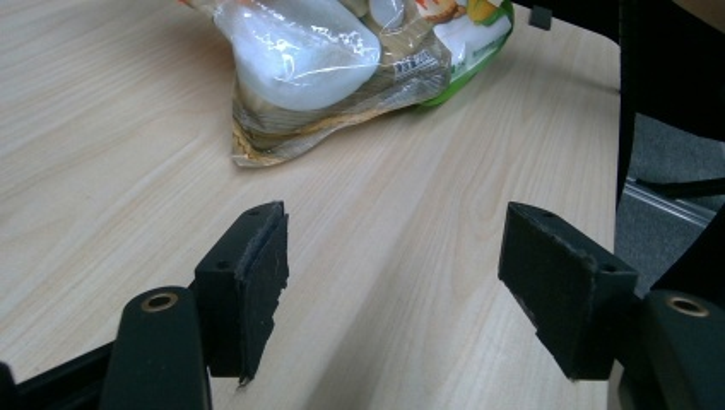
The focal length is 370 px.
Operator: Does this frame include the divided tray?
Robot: No.
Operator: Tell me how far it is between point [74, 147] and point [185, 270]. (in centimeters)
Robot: Around 9.6 centimetres, point to point.
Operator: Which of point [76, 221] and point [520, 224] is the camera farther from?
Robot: Point [76, 221], I'd say.
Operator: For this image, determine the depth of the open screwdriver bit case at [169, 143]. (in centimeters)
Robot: The camera can't see the open screwdriver bit case from here.
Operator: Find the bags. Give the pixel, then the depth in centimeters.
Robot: [300, 52], 20.3 centimetres
